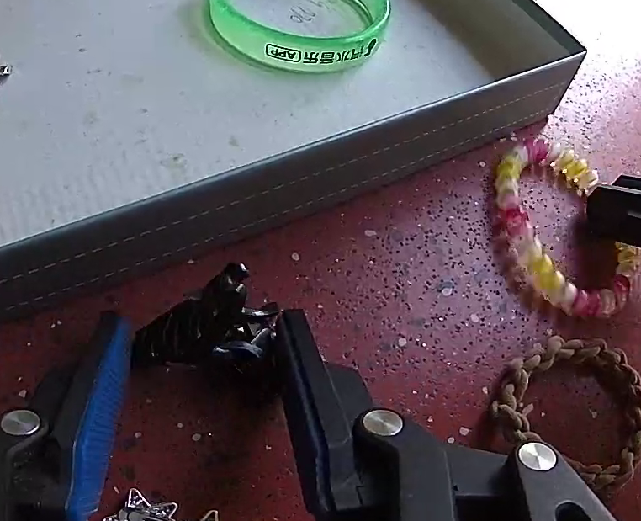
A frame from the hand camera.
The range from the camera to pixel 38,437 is 2.7 inches.
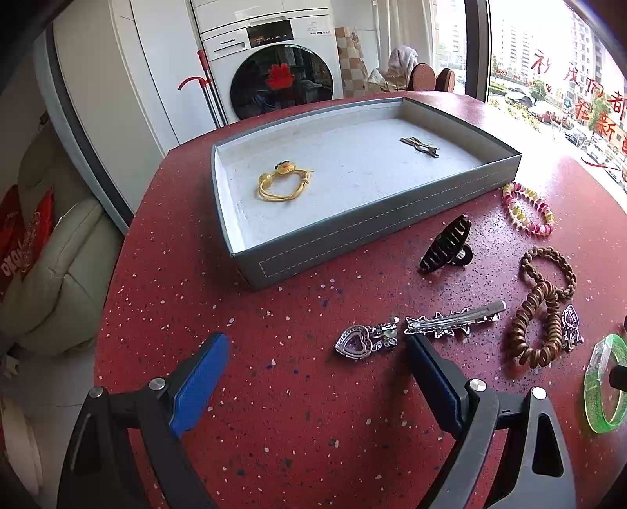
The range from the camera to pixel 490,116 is 13.1 inches.
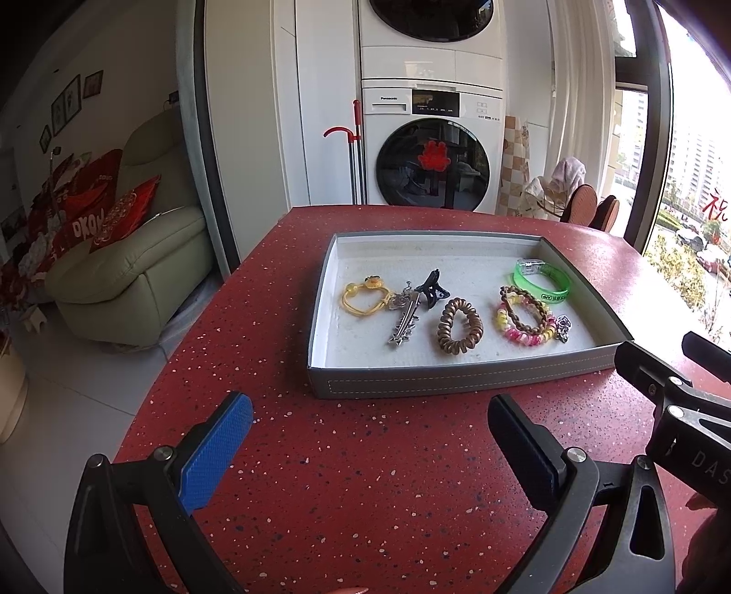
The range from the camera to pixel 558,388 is 7.6 inches.
